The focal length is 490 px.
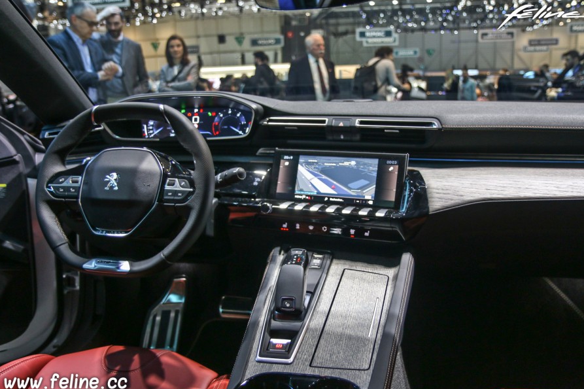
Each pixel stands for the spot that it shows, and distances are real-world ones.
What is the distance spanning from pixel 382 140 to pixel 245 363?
3.48 ft

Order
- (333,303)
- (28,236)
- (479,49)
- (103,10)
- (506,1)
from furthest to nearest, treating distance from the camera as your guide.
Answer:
(479,49), (103,10), (506,1), (28,236), (333,303)

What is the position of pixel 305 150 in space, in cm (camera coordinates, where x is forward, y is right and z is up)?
(201, 6, 18)

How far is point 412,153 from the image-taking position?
2091 millimetres

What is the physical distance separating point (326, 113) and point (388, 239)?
2.10 ft

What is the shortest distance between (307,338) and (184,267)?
3.77 ft

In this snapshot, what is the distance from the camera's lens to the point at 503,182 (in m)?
1.87

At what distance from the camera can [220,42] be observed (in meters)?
11.4

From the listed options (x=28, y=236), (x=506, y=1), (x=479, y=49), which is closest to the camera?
(x=28, y=236)

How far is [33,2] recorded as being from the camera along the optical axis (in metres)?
2.80

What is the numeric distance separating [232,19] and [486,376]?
11.3 meters

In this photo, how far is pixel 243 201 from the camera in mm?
2018

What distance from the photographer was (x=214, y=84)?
7.15m

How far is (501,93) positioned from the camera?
5928 millimetres

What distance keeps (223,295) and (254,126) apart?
36.8 inches

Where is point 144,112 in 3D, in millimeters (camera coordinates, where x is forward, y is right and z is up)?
(1592, -479, 268)

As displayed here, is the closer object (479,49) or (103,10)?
(103,10)

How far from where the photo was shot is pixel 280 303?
166 cm

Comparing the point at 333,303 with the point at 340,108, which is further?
the point at 340,108

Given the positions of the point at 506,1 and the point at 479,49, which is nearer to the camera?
the point at 506,1

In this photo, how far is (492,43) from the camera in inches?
266

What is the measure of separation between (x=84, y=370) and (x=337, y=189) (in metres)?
1.07

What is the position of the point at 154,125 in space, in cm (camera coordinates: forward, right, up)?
(241, -68, 34)
